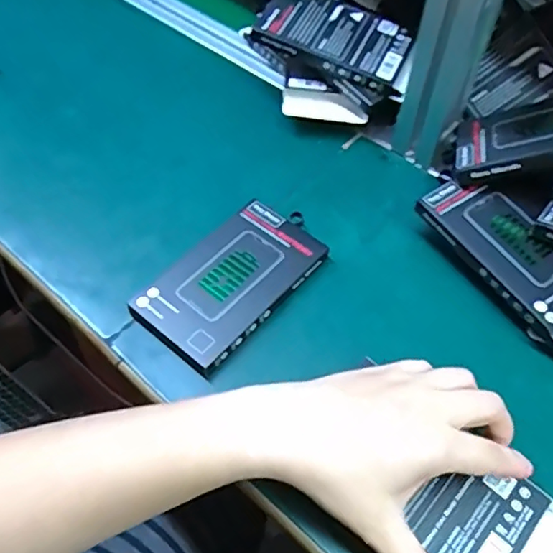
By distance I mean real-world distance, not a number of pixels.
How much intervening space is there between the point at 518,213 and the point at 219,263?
0.22 meters

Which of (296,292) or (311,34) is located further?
(311,34)

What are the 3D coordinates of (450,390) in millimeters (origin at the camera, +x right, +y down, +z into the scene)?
(99, 65, 322)

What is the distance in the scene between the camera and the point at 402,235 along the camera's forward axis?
0.46 metres

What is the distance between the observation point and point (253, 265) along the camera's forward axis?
0.42 metres

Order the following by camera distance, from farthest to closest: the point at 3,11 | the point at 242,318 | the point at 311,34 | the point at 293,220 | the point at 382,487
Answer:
the point at 3,11 → the point at 311,34 → the point at 293,220 → the point at 242,318 → the point at 382,487

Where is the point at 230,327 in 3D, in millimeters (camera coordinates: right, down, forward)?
(-31, 34, 384)

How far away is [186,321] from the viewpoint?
0.39 metres

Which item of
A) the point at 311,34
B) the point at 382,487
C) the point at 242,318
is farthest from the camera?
the point at 311,34

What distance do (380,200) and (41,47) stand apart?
1.218 ft

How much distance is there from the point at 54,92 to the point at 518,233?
0.43m

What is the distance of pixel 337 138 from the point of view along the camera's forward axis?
0.51 meters

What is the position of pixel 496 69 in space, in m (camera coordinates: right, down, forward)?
(0.179, -0.169, 0.461)

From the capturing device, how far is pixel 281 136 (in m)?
0.51

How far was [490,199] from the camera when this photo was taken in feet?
1.40

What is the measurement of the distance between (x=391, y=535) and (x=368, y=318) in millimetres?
162

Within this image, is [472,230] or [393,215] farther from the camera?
[393,215]

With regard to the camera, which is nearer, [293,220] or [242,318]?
[242,318]

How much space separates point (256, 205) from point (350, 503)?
24.0 cm

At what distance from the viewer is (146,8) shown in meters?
0.67

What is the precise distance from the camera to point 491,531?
31.2 cm

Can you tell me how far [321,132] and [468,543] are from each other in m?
0.35

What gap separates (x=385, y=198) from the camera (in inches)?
18.98
